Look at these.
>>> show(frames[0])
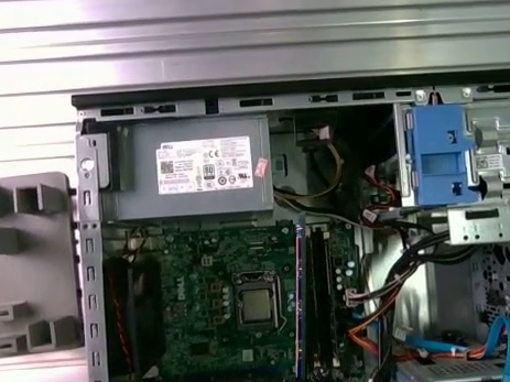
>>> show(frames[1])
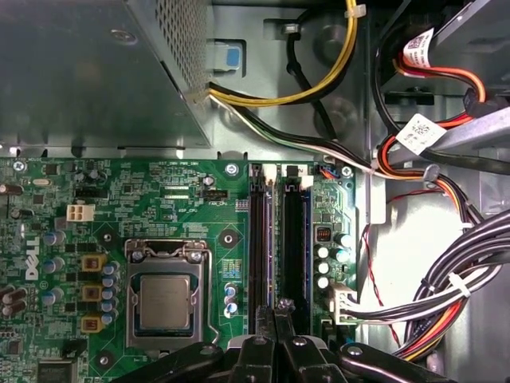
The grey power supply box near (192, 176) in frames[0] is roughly 79 mm across.
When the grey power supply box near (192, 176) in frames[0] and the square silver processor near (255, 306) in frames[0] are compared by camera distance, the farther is the square silver processor.
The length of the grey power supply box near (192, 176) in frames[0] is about 126 mm.
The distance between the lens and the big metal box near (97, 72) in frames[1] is 91 mm.
